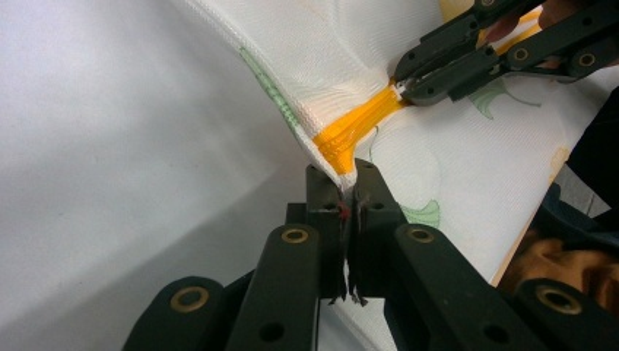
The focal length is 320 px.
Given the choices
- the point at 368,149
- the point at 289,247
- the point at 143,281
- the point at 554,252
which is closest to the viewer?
the point at 289,247

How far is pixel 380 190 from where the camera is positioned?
0.280 feet

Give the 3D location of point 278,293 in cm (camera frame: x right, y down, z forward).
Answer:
(-0.5, 2.0, 5.4)

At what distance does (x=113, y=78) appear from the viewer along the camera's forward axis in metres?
0.110

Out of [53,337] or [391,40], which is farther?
[391,40]

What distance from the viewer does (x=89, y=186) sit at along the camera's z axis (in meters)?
0.096

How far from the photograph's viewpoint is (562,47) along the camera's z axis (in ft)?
0.422

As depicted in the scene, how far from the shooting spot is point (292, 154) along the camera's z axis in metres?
0.120

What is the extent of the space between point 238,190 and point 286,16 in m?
0.089

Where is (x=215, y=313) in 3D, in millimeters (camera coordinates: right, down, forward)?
(-16, 24, 54)

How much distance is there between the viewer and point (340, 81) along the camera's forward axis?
149 millimetres

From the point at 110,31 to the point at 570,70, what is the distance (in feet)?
0.602

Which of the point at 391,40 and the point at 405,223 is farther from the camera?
the point at 391,40

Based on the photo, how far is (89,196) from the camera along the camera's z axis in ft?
0.313

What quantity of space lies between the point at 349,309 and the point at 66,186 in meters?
0.094

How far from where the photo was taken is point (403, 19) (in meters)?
0.186

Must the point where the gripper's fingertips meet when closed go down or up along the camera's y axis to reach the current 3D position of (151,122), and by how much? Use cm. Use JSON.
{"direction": "up", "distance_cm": 2.5}

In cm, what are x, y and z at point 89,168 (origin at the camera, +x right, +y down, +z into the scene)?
(-6.8, -0.2, 9.8)

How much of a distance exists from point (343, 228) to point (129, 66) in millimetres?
96

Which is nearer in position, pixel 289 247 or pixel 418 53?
pixel 289 247

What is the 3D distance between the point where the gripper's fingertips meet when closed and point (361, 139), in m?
0.034

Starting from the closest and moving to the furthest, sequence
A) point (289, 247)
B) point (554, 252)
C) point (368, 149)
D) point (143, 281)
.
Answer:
point (289, 247) < point (143, 281) < point (368, 149) < point (554, 252)

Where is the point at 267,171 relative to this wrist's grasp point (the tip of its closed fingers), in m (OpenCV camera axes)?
(-0.026, -0.008, 0.008)

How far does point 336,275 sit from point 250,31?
0.104 metres

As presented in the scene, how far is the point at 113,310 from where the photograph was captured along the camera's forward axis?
8.9 cm

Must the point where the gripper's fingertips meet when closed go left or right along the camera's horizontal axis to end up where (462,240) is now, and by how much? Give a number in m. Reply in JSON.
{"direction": "right", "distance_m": 0.061}
